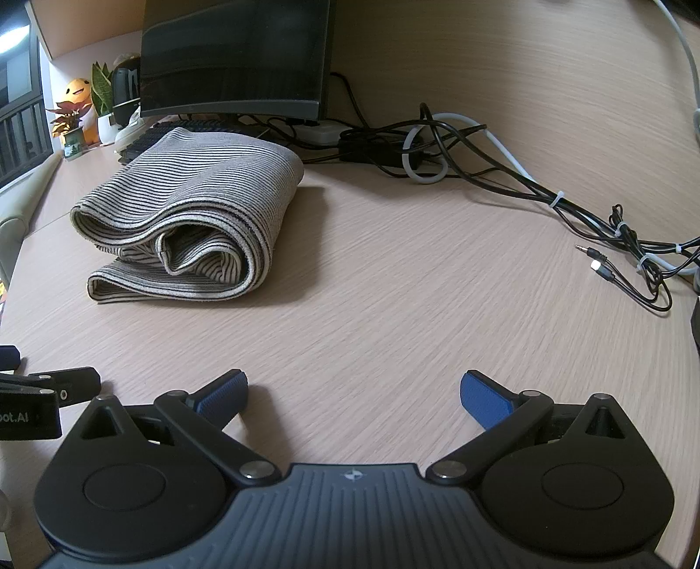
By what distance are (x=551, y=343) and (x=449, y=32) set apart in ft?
1.250

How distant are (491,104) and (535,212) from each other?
145mm

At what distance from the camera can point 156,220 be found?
0.547 feet

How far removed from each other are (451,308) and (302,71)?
0.238 metres

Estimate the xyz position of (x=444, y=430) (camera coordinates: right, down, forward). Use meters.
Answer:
(0.041, 0.055, 0.132)

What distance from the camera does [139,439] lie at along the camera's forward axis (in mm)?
61

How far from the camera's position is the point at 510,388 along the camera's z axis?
0.481ft

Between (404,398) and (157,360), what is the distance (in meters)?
0.128

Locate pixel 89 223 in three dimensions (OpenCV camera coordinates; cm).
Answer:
(-16.3, -4.8, 16.4)

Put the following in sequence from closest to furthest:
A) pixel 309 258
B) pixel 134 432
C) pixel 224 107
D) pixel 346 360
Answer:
1. pixel 134 432
2. pixel 346 360
3. pixel 309 258
4. pixel 224 107

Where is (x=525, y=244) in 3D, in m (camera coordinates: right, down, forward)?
(0.154, -0.048, 0.259)

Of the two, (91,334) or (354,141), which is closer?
(91,334)

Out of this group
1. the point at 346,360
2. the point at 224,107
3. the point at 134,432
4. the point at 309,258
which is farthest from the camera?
the point at 224,107

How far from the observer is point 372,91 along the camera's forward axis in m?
0.418

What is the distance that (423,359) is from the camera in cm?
16.3

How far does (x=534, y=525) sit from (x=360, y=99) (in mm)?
519

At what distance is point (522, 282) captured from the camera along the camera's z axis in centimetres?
21.6

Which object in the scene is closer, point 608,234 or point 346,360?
point 346,360

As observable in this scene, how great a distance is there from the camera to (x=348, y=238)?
0.826ft

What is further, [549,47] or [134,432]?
[549,47]

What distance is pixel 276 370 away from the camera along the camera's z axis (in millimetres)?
156

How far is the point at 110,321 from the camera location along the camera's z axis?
0.178m

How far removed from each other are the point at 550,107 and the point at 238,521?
426 mm
